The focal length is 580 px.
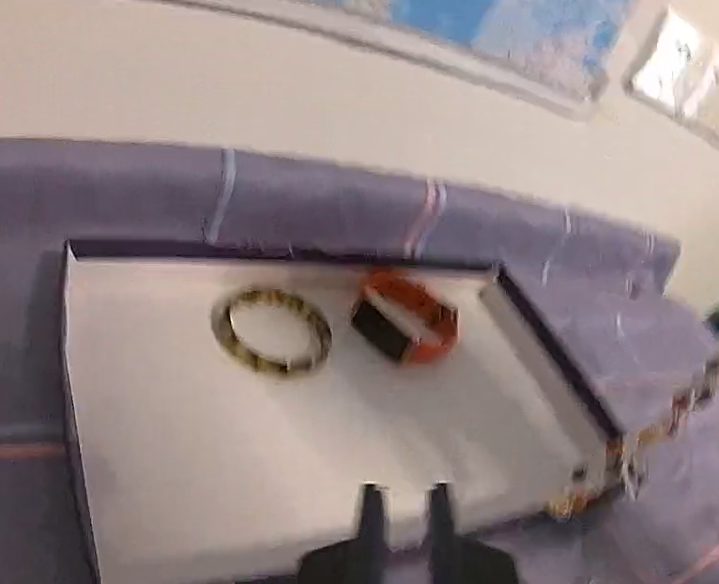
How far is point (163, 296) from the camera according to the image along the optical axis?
300mm

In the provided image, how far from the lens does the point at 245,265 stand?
12.80 inches

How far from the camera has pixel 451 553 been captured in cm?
9.0

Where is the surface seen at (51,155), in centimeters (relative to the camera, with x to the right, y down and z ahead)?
(-18.5, -8.6, 30.6)

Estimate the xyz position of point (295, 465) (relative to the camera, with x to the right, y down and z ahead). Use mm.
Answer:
(-30, 78, 253)

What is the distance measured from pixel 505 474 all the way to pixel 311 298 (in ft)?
0.50

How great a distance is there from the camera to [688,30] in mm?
444

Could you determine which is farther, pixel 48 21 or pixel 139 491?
pixel 48 21

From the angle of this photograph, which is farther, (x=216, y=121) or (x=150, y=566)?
(x=216, y=121)

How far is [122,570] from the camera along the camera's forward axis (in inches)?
7.20

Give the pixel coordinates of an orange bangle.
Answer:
[407,319]

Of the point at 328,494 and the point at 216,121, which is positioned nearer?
the point at 328,494

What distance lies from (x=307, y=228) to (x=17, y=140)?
0.21m

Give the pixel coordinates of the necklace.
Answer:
(675, 408)

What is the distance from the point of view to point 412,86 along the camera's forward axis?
1.310ft

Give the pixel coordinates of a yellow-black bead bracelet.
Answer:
(273, 338)

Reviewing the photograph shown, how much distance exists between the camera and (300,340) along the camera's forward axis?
0.32m

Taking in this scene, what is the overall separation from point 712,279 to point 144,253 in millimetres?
874

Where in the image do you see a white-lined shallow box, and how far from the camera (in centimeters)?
[177,465], 22.9 centimeters

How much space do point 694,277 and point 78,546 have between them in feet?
2.87

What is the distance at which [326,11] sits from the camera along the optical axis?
13.19 inches
